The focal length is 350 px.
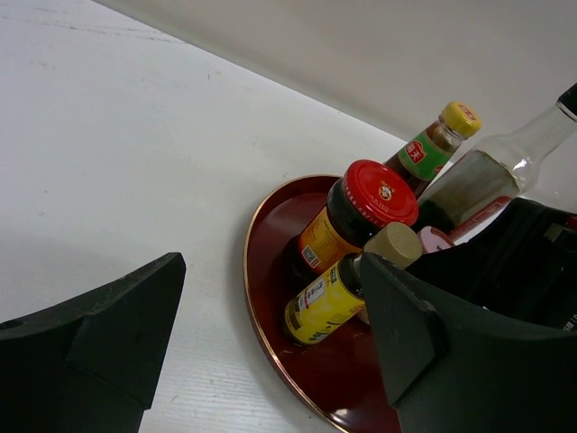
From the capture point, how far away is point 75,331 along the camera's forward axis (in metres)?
0.074

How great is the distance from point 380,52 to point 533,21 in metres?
0.214

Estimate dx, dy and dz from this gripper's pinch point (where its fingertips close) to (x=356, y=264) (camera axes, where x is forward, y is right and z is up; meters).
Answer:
(0.093, 0.056, -0.013)

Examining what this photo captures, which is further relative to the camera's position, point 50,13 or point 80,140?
point 50,13

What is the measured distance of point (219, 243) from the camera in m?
0.347

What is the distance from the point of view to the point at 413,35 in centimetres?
53.3

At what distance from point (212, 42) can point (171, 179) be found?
1.018ft

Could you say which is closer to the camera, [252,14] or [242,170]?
[242,170]

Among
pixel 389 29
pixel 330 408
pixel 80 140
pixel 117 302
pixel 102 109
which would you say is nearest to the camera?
pixel 117 302

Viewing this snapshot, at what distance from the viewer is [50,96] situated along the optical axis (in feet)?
1.189

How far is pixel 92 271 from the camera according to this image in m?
0.280

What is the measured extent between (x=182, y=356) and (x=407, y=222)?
200mm

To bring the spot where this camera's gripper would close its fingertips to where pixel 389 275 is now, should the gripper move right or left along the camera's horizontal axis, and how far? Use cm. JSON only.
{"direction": "right", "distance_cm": 3.9}

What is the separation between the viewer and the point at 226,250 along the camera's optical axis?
34.6 cm

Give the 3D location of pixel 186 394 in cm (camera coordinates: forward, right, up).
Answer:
(25.8, -7.1, -12.8)

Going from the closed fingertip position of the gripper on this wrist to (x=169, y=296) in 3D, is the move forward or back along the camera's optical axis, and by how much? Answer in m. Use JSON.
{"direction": "back", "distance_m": 0.019}

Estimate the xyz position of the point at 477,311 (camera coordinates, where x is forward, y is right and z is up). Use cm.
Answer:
(8.2, 4.6, -2.1)

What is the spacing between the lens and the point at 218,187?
389 millimetres

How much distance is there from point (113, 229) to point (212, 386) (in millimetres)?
158

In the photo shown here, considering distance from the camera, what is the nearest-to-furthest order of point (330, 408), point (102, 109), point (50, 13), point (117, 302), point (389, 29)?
point (117, 302) → point (330, 408) → point (102, 109) → point (50, 13) → point (389, 29)

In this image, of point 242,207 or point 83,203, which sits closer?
point 83,203

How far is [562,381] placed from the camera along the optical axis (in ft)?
0.150

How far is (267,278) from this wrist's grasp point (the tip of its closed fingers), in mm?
197

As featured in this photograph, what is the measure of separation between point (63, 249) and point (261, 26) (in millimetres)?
442

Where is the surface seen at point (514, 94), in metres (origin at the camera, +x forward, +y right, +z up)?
(0.593, 0.397, 0.217)

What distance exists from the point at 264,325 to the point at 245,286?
0.040 metres

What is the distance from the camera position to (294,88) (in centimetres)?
59.5
